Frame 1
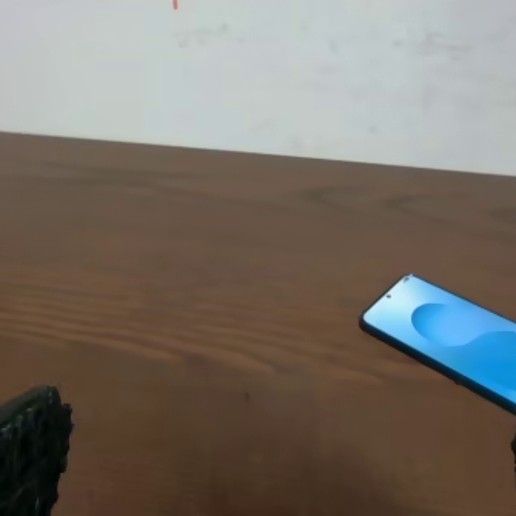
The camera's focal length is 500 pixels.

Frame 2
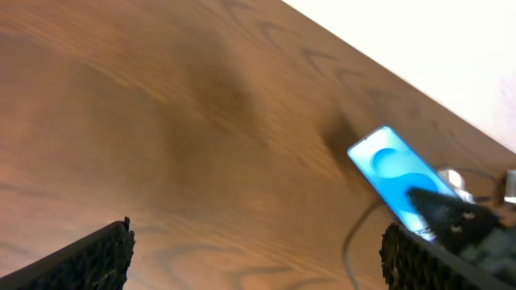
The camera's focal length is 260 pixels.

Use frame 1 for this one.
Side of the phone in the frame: right.
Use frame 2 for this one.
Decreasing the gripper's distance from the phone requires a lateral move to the right.
